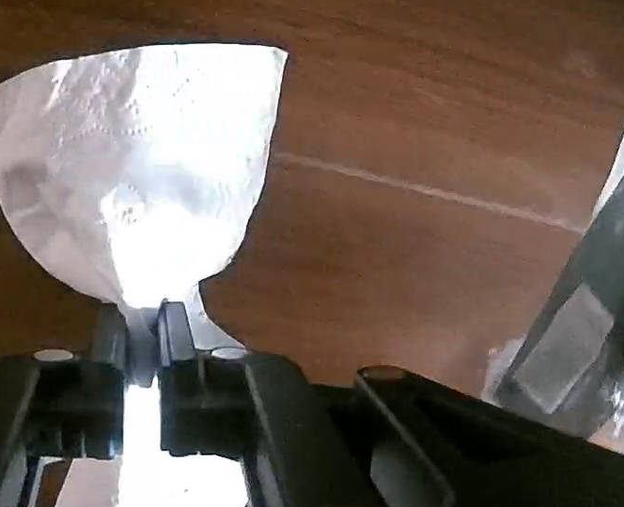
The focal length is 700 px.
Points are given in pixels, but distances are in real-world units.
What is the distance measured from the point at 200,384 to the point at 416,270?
0.499 ft

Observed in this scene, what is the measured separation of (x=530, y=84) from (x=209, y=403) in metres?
0.20

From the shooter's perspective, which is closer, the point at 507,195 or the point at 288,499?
the point at 288,499

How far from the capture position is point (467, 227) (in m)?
0.25

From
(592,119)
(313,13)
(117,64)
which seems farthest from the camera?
(592,119)

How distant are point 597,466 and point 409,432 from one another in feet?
0.08

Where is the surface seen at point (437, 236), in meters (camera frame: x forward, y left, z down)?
(0.243, -0.044, -0.005)

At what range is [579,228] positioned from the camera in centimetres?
26.2

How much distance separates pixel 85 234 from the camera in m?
0.13

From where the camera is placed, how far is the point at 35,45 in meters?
0.20

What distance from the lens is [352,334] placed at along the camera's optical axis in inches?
9.31

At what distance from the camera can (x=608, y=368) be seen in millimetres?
187

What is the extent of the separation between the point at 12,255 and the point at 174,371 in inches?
4.73

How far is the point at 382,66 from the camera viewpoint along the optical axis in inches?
9.12

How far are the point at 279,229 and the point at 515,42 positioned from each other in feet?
0.37

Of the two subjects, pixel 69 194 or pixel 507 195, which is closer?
pixel 69 194

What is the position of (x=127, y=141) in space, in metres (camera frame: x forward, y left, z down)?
(0.124, 0.034, -0.020)

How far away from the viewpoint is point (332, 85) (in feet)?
0.74

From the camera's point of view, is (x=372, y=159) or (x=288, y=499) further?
(x=372, y=159)

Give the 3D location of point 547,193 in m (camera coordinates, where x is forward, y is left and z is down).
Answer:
(0.256, -0.090, -0.020)

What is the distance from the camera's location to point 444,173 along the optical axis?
0.24 m

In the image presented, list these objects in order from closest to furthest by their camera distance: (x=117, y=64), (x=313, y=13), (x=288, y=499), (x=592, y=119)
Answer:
(x=288, y=499)
(x=117, y=64)
(x=313, y=13)
(x=592, y=119)
